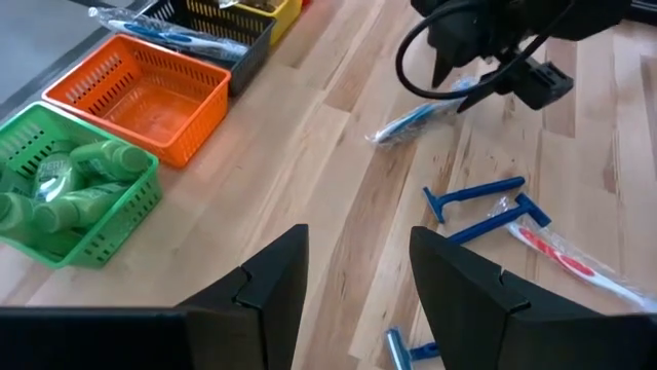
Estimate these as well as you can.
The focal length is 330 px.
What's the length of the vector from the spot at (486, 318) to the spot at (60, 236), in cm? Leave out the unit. 31.3
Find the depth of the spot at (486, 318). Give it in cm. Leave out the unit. 6.4
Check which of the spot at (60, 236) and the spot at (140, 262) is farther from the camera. spot at (140, 262)
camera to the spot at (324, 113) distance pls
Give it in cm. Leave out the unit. 40.6
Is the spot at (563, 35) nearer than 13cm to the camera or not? no
